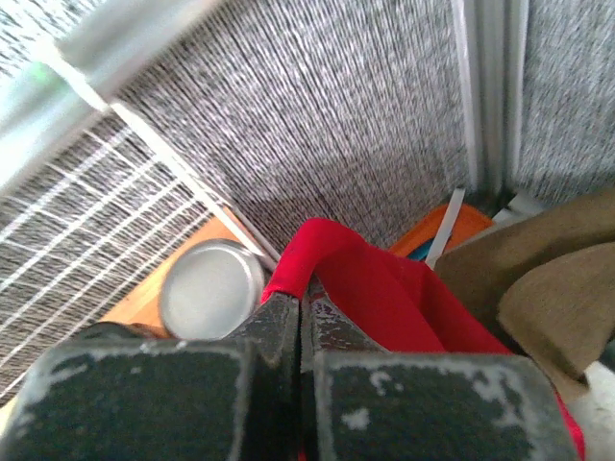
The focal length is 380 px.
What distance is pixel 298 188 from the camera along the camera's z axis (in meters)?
0.349

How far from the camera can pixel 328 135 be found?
0.330 m

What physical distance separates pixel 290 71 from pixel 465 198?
1.003 ft

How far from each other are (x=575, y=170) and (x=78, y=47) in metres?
0.447

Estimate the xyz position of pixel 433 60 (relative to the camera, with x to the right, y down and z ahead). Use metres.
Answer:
(0.116, -0.158, 0.343)

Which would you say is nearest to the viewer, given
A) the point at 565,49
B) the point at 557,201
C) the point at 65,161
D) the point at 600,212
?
the point at 65,161

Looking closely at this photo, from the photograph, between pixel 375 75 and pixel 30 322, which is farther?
pixel 375 75

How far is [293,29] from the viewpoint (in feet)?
0.847

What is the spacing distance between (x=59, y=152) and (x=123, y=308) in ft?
0.448

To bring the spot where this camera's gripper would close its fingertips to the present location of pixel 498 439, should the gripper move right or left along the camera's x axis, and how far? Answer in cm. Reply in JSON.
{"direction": "right", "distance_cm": 2.2}

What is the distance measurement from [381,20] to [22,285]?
1.061 feet

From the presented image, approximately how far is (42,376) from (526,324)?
351 millimetres

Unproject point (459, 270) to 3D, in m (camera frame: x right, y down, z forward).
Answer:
(0.151, 0.038, 0.372)

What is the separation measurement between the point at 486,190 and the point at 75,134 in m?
0.449

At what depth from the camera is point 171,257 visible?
0.995ft

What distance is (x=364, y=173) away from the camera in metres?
0.381

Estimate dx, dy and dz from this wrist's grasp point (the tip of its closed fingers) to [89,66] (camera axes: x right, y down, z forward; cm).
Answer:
(-9.6, -9.6, 2.6)

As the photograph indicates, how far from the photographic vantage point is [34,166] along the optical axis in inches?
7.46

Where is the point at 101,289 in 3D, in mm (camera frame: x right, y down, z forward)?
(-158, 44, 286)

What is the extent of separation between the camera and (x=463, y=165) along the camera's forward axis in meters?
0.458

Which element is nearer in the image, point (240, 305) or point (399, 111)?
point (240, 305)

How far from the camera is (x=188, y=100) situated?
0.248 meters

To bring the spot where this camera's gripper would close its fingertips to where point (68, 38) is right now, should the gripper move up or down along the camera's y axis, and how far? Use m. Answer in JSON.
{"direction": "up", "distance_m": 0.108}

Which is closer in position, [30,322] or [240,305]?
[240,305]

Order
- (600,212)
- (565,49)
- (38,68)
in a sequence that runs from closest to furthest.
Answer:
(38,68), (565,49), (600,212)

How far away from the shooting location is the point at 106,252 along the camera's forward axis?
10.61 inches

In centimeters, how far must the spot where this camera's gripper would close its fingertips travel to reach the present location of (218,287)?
7.8
